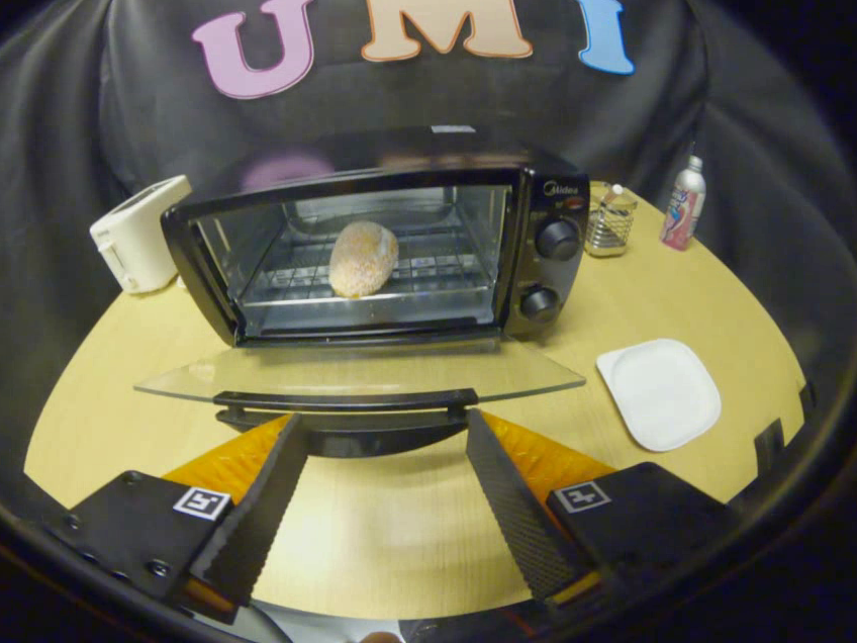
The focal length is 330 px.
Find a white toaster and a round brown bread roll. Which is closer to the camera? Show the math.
White toaster: pixel (138, 234), depth ≈ 41.3 cm
Round brown bread roll: pixel (363, 259), depth ≈ 30.0 cm
Comparison: 30.0 < 41.3
Answer: round brown bread roll
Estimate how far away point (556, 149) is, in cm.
64.3
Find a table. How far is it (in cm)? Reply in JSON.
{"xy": [383, 532], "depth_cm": 19.4}
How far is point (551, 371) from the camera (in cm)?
29.8
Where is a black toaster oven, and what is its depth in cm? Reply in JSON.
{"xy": [535, 218], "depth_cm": 22.8}
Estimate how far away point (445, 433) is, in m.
0.154
